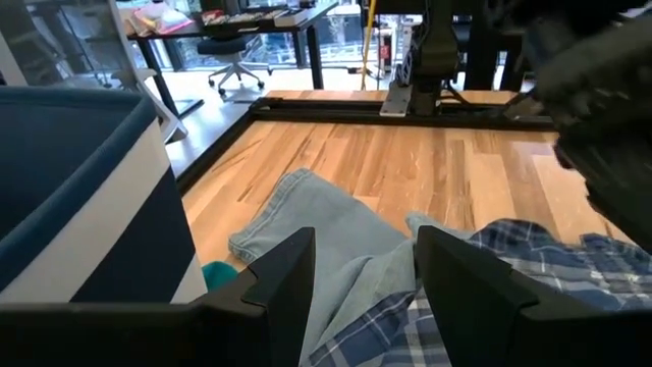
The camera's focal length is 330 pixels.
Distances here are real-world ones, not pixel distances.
Work out how far the spot at (219, 318) is from the spot at (82, 140). Tell me briefly.
Answer:
I get 203 mm.
how far away is the spot at (166, 230) from the camera in this shot
Tell me briefly.
Answer:
Estimated at 177 mm.
is the spot at (78, 206) nearer to camera compared to the spot at (265, 75)
True or false?
Answer:
true
How far away does the spot at (544, 325) sit from the point where this was shot? Tell me briefly.
Answer:
49 mm.
Tell me how far into the scene the spot at (82, 140) sits, measured from the camera. Tell me briefly.
Answer:
That's 191 mm.
